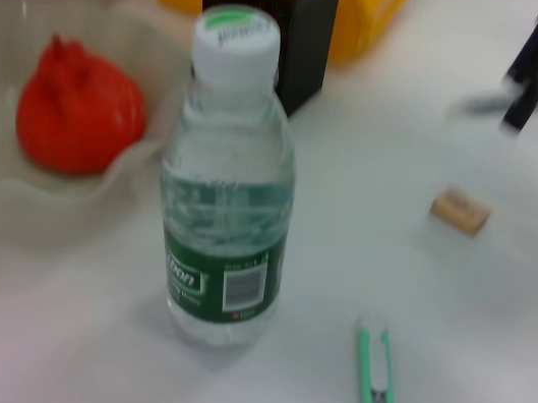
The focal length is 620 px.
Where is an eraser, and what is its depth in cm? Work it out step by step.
Position in the image: (461, 211)
Endpoints: (436, 196), (484, 224)
Size in the image = √((484 - 436)² + (224 - 196)²) = 56 px
Physical size ≈ 3.4 cm
Depth = focal length × physical size / size in the image = 620 × 3.4 / 56 = 37.6 cm
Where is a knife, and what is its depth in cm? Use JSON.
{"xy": [375, 382], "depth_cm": 31.4}
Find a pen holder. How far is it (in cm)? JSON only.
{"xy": [289, 14], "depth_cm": 39.3}
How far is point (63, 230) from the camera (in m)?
0.372
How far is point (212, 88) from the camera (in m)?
0.219
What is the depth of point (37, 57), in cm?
45.7
